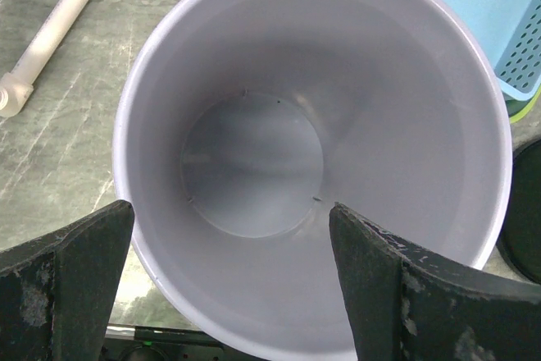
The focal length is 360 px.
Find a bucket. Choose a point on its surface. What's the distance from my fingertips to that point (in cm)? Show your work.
Where the fingertips would meet: at (229, 208), depth ≈ 14.9 cm
Bucket: at (311, 94), depth ≈ 43.5 cm
Ahead = object depth - fingertip depth = 43.5 - 14.9 = 28.6 cm
Right of the fingertips ≈ 8.8 cm
Down from the fingertips ≈ -10.5 cm
Total distance = √(ahead² + right² + down²) = √(28.6² + 8.8² + (-10.5)²) = 31.7 cm
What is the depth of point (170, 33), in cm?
19.7
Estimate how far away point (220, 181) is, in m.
0.475
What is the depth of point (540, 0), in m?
0.480
